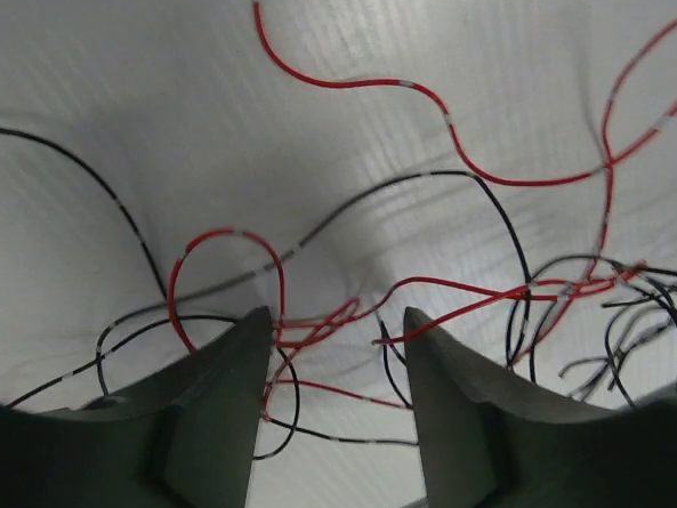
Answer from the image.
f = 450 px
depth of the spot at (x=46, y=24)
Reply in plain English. 101 mm.
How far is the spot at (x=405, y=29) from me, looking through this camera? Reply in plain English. It's roughly 116 mm from the lens.
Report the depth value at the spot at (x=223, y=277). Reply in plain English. Looks like 140 mm.
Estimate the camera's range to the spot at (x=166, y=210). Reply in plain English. Estimated at 127 mm.
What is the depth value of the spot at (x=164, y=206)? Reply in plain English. That's 126 mm.
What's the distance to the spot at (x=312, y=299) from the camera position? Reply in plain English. Maybe 149 mm.
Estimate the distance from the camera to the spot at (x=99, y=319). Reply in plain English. Looks like 139 mm.
